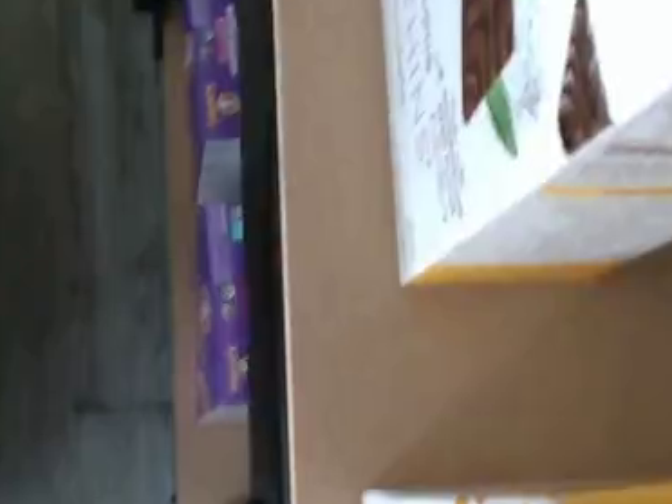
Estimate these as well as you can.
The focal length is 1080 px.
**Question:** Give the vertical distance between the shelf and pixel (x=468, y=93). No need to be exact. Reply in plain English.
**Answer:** Relative to the shelf, the height of pixel (x=468, y=93) is 3 inches.

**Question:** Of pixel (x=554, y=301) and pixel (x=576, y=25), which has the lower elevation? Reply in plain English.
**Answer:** The one that's lower is pixel (x=554, y=301).

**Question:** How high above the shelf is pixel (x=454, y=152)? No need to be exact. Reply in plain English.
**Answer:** Measured up from the shelf, pixel (x=454, y=152) is at 2 inches.

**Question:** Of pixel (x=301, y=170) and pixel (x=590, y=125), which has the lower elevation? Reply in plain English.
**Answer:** Of pixel (x=301, y=170) and pixel (x=590, y=125), pixel (x=301, y=170) is lower.

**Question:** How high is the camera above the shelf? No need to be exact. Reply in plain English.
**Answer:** The lens's height over the shelf is 10 inches.

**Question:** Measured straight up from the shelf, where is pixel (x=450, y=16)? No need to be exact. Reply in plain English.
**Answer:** Pixel (x=450, y=16) is 3 inches above the shelf.

